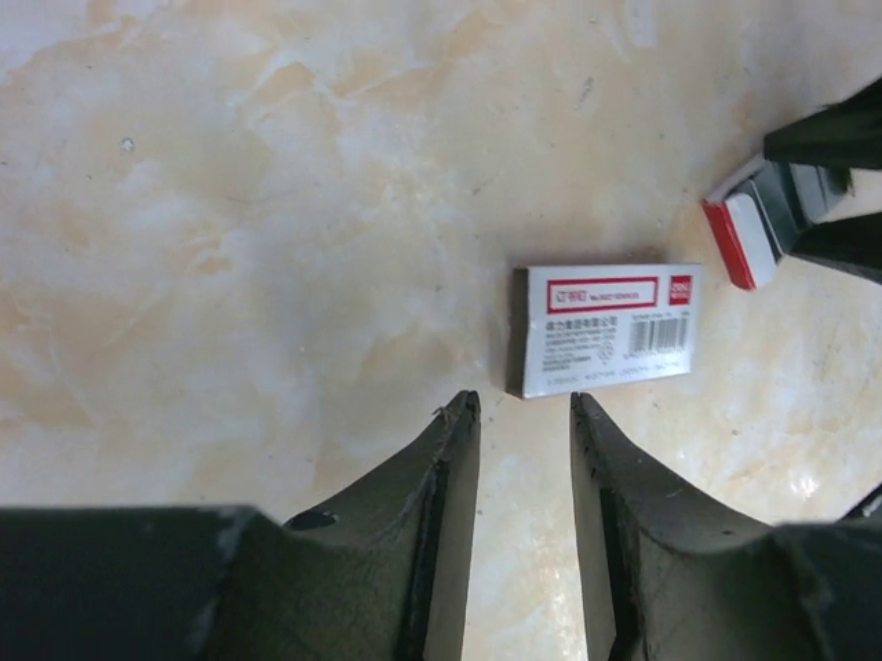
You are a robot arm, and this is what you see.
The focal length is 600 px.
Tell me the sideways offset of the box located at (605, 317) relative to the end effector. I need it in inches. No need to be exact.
Right: 1 in
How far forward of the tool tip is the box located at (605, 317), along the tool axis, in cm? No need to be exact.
4 cm
